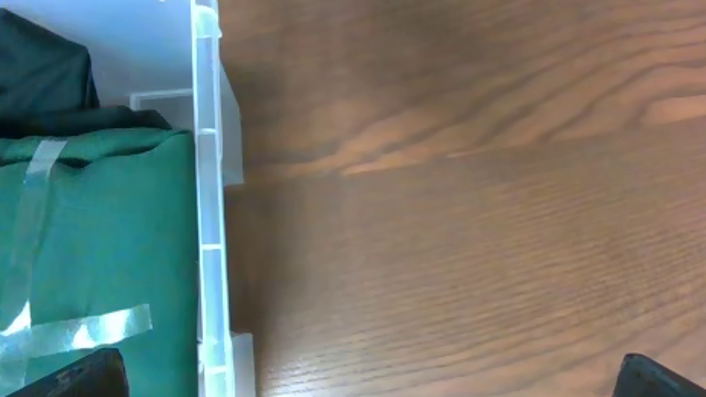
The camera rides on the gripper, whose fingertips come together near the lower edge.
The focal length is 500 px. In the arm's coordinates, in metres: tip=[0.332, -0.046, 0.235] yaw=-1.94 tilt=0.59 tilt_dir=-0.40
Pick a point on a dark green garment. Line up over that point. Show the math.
Dark green garment: pixel (118, 248)
Where the gripper would land: (362, 320)
Offset right in the picture: about -0.102 m
Offset up in the picture: about 0.036 m
Picture right, in the arm's axes = (cos(yaw), sin(yaw)) = (cos(-1.94), sin(-1.94)) = (-0.361, -0.933)
Picture up, in the arm's axes = (-sin(yaw), cos(yaw)) = (0.933, -0.361)
Move = offset right * picture right + offset up * picture up = -0.102 * (-0.361, -0.933) + 0.036 * (0.933, -0.361) = (0.070, 0.082) m
Goal = tip + move = (0.332, -0.046) + (0.070, 0.082) = (0.402, 0.036) m
Length of the move = sqrt(0.070^2 + 0.082^2) = 0.108 m
Lined up before the move (within 0.02 m)? 0.108 >= 0.02, so no
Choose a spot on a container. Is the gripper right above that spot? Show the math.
Container: pixel (127, 3)
Where the gripper would land: (362, 320)
Offset right in the picture: about -0.122 m
Offset up in the picture: about 0.162 m
Picture right, in the arm's axes = (cos(yaw), sin(yaw)) = (cos(-1.94), sin(-1.94)) = (-0.361, -0.933)
Picture up, in the arm's axes = (-sin(yaw), cos(yaw)) = (0.933, -0.361)
Move = offset right * picture right + offset up * picture up = -0.122 * (-0.361, -0.933) + 0.162 * (0.933, -0.361) = (0.195, 0.055) m
Goal = tip + move = (0.332, -0.046) + (0.195, 0.055) = (0.527, 0.009) m
Length of the move = sqrt(0.195^2 + 0.055^2) = 0.203 m
Lined up (within 0.02 m)? 0.203 >= 0.02, so no
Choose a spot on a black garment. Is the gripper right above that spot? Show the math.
Black garment: pixel (19, 67)
Where the gripper would land: (362, 320)
Offset right in the picture: about -0.182 m
Offset up in the picture: about 0.132 m
Picture right, in the arm's axes = (cos(yaw), sin(yaw)) = (cos(-1.94), sin(-1.94)) = (-0.361, -0.933)
Picture up, in the arm's axes = (-sin(yaw), cos(yaw)) = (0.933, -0.361)
Move = offset right * picture right + offset up * picture up = -0.182 * (-0.361, -0.933) + 0.132 * (0.933, -0.361) = (0.189, 0.122) m
Goal = tip + move = (0.332, -0.046) + (0.189, 0.122) = (0.521, 0.076) m
Length of the move = sqrt(0.189^2 + 0.122^2) = 0.225 m
Lined up (within 0.02 m)? 0.225 >= 0.02, so no
